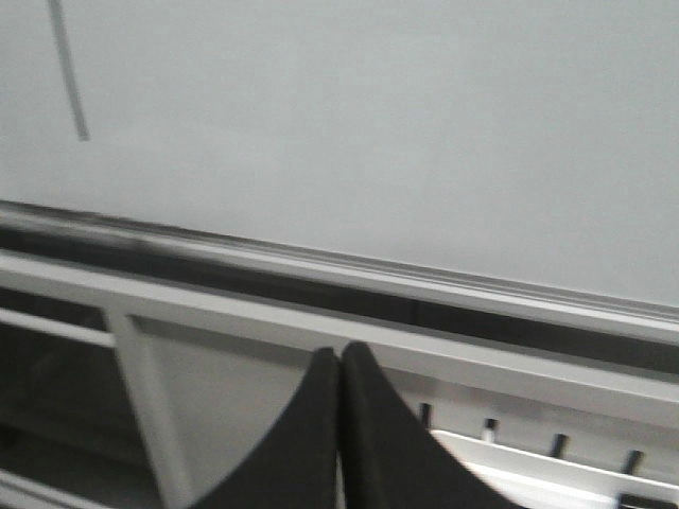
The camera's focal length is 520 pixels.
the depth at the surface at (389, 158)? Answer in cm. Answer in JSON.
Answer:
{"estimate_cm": 23.8}
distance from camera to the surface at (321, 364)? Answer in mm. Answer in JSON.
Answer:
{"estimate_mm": 101}
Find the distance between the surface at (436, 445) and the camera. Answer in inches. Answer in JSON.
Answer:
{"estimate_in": 3.0}
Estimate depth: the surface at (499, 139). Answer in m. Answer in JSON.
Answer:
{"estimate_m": 0.218}
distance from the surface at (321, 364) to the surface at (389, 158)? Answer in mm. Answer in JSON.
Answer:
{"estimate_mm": 152}
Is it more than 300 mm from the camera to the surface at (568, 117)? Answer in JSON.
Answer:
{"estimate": false}
